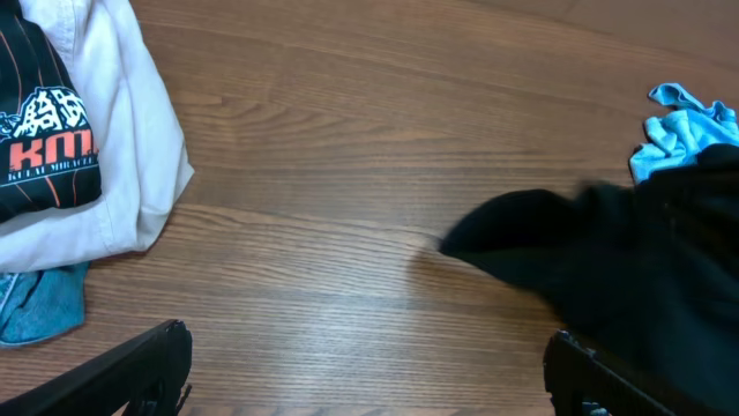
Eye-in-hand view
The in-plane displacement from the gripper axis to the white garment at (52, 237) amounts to 21 cm left and 6 cm down.
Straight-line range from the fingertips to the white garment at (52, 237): 27 cm.
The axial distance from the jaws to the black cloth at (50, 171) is 14 cm.
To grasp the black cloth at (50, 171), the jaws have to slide left.
